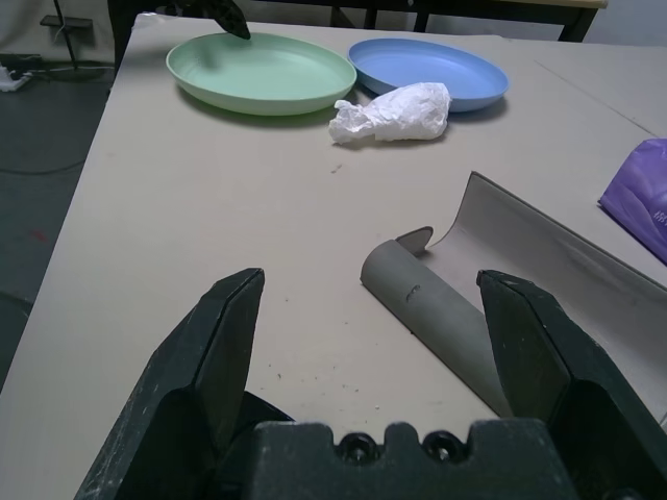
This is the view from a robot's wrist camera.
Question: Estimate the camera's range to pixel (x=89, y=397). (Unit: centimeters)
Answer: Around 16.9 cm

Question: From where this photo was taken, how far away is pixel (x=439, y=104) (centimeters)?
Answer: Around 37.1 cm

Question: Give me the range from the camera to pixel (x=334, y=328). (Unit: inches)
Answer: Around 8.3 in

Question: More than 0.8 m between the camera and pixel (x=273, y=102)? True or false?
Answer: False

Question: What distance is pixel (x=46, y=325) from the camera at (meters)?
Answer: Around 0.190 m

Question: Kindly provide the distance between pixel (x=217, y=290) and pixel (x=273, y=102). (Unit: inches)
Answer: Around 11.4 in

